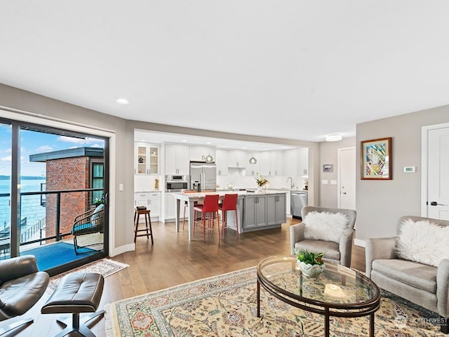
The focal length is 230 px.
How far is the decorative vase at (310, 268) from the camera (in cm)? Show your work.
Opposite edges: (296, 262), (324, 267)
Physical span ≈ 26.1 cm
Span in the image = √((324 - 296)² + (267 - 262)²) = 28 px
Depth = focal length × physical span / span in the image = 230 × 26.1 / 28 = 214.4 cm
